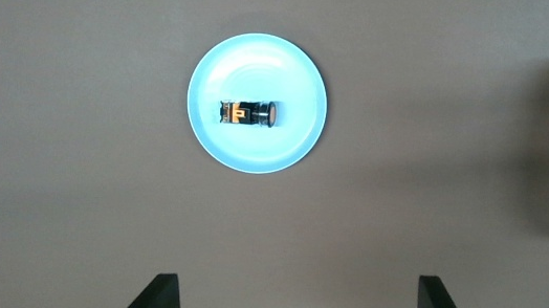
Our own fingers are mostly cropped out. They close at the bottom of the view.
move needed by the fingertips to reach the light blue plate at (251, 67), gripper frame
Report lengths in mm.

86 mm left, 132 mm up and 391 mm forward.

